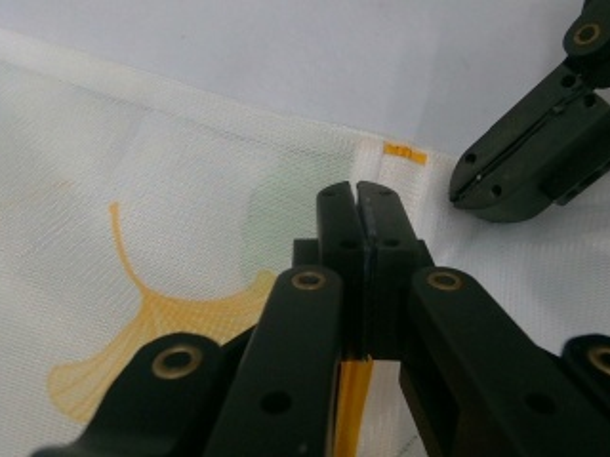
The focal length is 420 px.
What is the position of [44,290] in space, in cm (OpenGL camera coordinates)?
(-6.7, -1.6, -11.0)

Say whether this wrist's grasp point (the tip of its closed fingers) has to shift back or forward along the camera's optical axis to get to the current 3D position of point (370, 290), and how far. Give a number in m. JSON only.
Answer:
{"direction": "back", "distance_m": 0.035}

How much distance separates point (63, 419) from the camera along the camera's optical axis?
0.324ft

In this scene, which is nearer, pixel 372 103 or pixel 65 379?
pixel 65 379

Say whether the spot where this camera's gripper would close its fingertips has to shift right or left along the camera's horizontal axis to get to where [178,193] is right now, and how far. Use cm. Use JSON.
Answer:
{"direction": "left", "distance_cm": 4.6}

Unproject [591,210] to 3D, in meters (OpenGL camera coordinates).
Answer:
(0.085, 0.005, -0.117)

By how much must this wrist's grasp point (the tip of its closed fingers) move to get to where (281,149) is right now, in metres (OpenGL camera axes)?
(-0.017, 0.019, -0.018)

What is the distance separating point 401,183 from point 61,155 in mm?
100

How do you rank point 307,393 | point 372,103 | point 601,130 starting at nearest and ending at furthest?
point 307,393
point 601,130
point 372,103

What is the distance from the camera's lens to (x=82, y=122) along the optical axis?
12.9 centimetres

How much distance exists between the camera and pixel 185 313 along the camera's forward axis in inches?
4.21

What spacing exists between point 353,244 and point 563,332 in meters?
0.072

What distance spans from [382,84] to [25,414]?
0.439 feet

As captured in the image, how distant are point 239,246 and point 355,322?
1.95 inches

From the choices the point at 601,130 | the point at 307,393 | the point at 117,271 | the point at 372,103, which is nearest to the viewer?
the point at 307,393

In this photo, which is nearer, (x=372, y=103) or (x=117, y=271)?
(x=117, y=271)

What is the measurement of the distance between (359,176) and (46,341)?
0.092 m

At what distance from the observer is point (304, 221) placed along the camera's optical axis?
0.116 metres

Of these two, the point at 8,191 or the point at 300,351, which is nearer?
the point at 300,351

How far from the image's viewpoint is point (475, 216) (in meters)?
0.112

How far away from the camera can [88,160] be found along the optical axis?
0.407ft

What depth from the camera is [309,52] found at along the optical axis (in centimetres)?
14.1

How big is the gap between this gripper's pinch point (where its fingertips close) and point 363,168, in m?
0.020

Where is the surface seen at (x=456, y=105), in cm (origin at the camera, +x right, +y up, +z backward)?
(5.0, 4.0, -13.3)

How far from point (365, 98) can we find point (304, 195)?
4.1 centimetres

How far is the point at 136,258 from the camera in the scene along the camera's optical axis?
0.113m

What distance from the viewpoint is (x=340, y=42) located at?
142 mm
